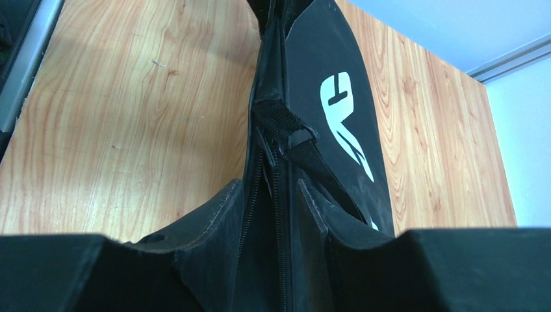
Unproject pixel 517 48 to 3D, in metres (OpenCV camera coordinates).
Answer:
(0.493, -0.213, 0.556)

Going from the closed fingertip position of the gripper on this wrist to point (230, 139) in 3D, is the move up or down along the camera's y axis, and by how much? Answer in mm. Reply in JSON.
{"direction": "up", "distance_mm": 32}

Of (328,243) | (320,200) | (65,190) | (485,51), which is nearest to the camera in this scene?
(328,243)

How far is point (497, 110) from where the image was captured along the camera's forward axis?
0.59 meters

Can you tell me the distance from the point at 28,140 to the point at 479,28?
67.3 centimetres

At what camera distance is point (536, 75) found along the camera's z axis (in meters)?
0.55

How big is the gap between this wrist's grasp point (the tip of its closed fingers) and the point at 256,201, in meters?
0.01

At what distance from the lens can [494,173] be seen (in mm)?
508

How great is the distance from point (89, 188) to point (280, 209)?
0.14 metres

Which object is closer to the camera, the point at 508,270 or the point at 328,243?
the point at 508,270

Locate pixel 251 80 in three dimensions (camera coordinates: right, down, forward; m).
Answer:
(-0.021, -0.076, 0.288)

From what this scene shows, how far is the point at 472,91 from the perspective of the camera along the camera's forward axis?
1.816ft

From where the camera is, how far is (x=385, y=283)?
0.149 feet

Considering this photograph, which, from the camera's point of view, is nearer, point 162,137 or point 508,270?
point 508,270

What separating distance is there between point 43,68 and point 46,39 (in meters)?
0.02

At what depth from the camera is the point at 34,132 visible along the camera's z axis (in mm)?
185

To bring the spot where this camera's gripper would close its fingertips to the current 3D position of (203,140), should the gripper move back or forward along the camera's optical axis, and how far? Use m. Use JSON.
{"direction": "forward", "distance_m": 0.094}

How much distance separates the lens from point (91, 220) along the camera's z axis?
0.618 feet

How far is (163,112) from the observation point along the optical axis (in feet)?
0.76

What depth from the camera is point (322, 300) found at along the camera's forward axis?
84 millimetres

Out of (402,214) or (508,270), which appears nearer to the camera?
(508,270)

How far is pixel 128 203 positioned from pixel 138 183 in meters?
0.02

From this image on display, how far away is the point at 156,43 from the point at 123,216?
5.92 inches

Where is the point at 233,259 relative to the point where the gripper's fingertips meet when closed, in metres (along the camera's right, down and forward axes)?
(-0.010, 0.026, -0.033)

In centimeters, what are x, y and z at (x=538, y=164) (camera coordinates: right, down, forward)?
(49.5, 1.9, 51.4)

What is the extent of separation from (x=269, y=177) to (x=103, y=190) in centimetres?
12.7

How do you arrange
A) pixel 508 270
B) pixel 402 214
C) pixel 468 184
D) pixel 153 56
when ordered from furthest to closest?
pixel 468 184
pixel 402 214
pixel 153 56
pixel 508 270
